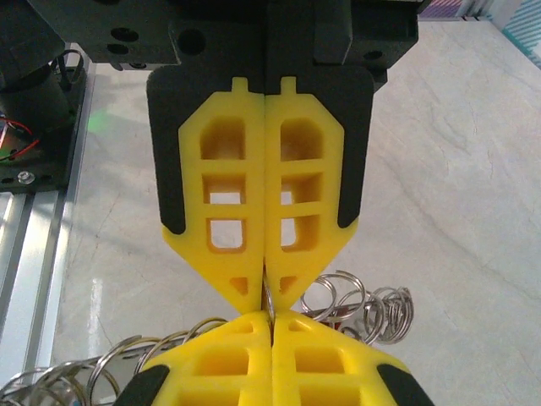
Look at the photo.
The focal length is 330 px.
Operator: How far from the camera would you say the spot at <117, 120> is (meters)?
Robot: Approximately 0.399 meters.
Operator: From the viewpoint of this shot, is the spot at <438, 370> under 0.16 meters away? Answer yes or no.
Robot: No.
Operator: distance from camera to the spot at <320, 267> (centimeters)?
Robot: Approximately 8.8 centimeters.
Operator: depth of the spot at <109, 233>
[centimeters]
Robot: Approximately 31.4 centimeters.
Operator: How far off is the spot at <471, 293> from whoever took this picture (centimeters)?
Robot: Approximately 31.3 centimeters.
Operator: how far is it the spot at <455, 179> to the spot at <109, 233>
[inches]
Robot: Approximately 15.2 inches.
